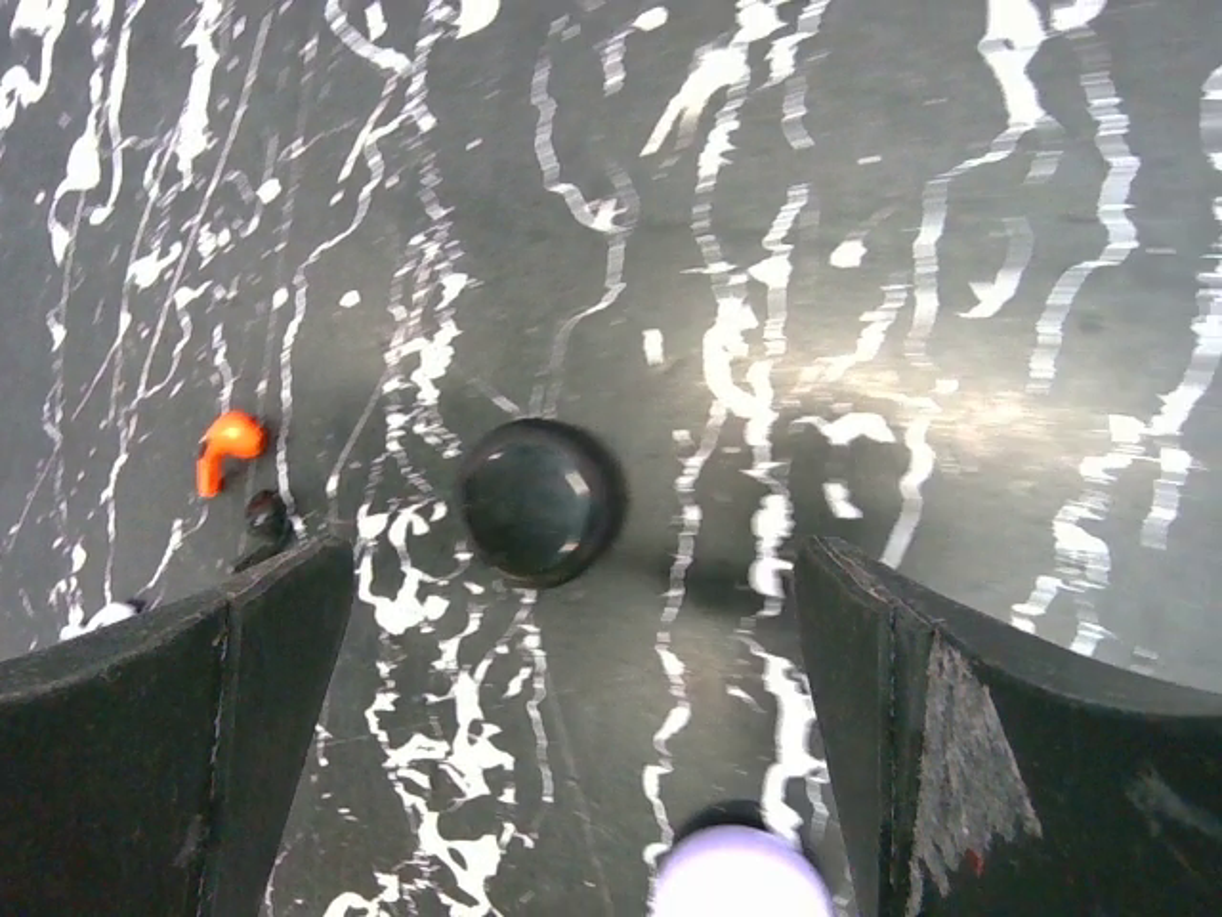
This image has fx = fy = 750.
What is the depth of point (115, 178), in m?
0.266
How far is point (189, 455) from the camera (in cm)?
26.2
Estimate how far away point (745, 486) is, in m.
0.216
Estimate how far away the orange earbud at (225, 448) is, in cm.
25.3
